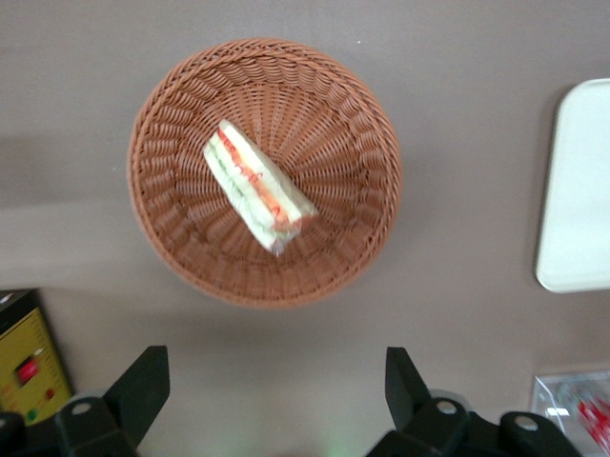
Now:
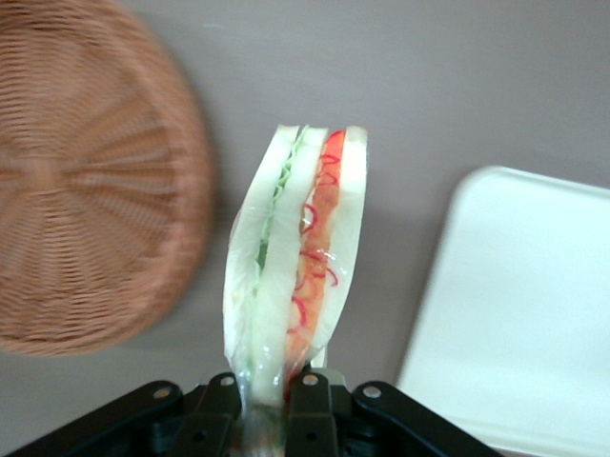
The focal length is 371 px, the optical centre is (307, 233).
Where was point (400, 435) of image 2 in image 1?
on the gripper
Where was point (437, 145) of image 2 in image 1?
[537, 77]
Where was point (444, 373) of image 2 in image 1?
[569, 243]
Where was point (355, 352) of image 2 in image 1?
[501, 247]
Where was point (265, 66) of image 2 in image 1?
[402, 59]
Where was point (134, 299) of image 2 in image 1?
[353, 249]
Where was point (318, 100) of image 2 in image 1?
[444, 72]
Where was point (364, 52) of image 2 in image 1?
[472, 26]
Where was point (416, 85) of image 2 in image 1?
[514, 38]
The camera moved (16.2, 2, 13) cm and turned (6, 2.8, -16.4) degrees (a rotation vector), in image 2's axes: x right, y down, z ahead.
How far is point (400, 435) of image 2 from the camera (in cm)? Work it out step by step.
Match in image 1: it moves with the camera, so can't triangulate
Depth by eye ≈ 9.5 cm
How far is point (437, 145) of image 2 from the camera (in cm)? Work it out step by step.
Match in image 1: (537, 77)
Lens distortion: small
Without the rotation = (537, 77) rotated by (-6, -2.8, 16.4) degrees = (534, 188)
Disparity in x = 534 − 437 = 97 px
Pixels from centre = 534 − 307 = 227 px
Depth = (focal length × move right − pixels from centre × move ahead) / disparity = (371 × 16.2 − 227 × 13) / 97 = (6010.2 − 2951) / 97 = 3059.2 / 97 = 31.5 cm
